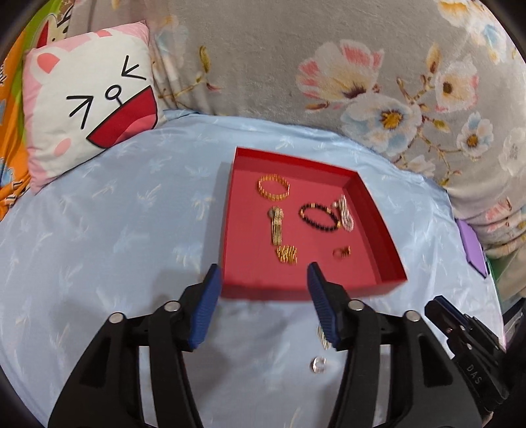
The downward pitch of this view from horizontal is 46 degrees.
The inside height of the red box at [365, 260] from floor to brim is 1.7 inches.
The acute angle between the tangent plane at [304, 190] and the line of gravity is 88 degrees.
